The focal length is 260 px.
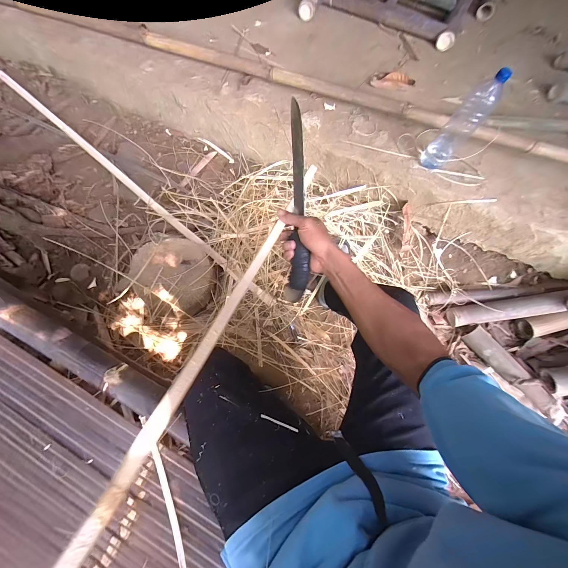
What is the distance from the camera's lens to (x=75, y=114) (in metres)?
1.153

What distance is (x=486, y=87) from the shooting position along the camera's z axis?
706mm

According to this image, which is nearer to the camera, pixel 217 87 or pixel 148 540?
pixel 148 540

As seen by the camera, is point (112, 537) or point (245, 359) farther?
point (245, 359)

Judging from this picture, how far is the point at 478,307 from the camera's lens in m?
1.005

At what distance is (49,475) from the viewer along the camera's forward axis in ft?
1.600

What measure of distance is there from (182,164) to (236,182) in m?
0.255

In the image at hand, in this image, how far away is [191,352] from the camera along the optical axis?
0.949 metres

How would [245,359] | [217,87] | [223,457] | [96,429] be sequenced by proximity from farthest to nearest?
1. [217,87]
2. [245,359]
3. [96,429]
4. [223,457]

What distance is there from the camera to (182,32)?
1.102 m

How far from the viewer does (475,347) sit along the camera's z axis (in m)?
0.977

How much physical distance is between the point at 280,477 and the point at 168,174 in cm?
112.6

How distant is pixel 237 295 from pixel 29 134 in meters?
1.345

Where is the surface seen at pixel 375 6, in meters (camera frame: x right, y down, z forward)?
(0.404, -1.226, 1.166)

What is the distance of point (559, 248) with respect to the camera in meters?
0.931

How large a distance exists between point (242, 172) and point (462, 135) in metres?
0.797

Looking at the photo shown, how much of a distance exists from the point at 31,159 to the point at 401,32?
1.663 m

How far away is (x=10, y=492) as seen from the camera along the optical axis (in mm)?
475

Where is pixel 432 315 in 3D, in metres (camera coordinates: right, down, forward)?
(0.582, 0.123, 1.032)

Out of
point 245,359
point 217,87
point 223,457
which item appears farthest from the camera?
point 217,87

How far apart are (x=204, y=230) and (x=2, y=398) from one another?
2.316 feet

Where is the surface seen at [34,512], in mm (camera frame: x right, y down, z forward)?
(-446, 409, 472)

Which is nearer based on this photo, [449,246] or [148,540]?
[148,540]
